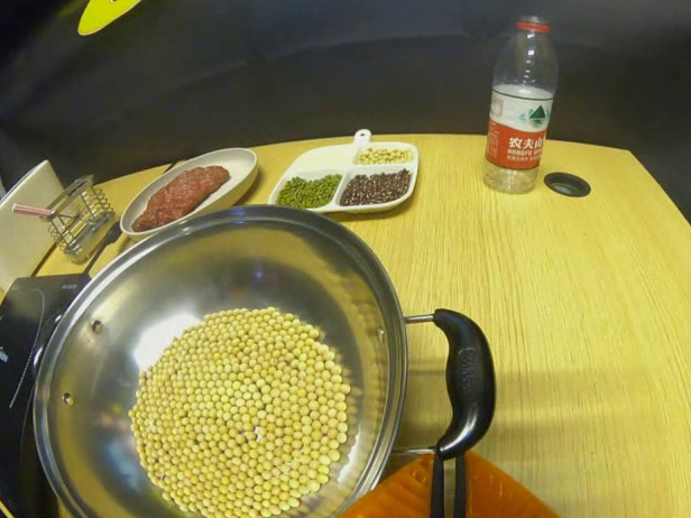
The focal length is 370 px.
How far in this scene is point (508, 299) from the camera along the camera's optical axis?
0.795 feet

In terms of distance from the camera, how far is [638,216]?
0.948ft

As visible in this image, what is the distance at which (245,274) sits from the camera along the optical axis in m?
0.262

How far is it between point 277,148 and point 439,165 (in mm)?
271

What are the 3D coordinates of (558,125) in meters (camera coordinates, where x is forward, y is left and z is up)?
(0.423, -0.284, 0.235)

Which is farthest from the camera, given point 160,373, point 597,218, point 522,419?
point 597,218

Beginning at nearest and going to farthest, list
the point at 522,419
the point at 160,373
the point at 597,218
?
1. the point at 522,419
2. the point at 160,373
3. the point at 597,218

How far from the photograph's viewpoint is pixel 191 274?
0.880ft

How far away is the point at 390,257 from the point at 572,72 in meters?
0.386

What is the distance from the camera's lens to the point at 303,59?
1.494 ft

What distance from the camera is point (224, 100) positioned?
1.729ft

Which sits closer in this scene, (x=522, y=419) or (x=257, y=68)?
(x=522, y=419)

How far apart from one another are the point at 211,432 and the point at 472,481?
17.1 centimetres

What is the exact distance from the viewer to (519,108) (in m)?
0.284

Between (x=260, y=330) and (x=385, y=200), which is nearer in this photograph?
(x=260, y=330)

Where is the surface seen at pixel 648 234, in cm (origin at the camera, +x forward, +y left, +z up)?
(26.5, -29.4, 4.1)

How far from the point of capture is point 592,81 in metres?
0.351

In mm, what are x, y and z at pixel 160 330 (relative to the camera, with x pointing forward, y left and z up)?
(260, 154, -56)

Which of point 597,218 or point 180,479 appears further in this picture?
point 597,218

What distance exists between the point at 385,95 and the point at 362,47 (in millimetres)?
93

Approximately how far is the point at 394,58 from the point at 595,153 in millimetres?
321

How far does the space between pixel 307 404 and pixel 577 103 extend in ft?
1.700

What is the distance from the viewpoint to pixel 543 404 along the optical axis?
0.570ft
